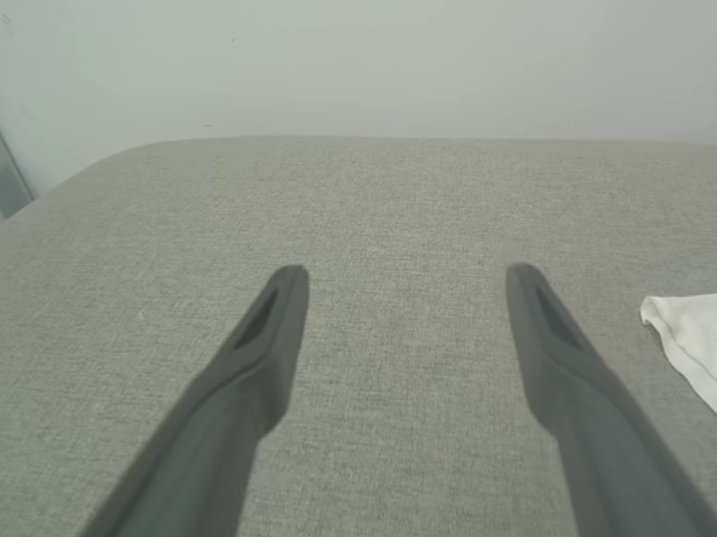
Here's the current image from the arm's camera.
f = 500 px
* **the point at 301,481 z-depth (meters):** 0.190
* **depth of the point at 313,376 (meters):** 0.224
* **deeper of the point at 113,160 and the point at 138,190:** point at 113,160
